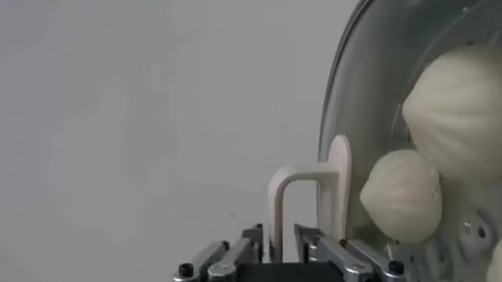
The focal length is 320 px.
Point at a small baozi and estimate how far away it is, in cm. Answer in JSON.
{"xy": [401, 195], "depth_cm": 23.9}
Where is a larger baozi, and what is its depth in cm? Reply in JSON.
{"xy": [475, 110], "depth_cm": 15.6}
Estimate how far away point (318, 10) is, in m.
0.462
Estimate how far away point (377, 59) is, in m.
0.256
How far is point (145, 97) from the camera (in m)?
0.473
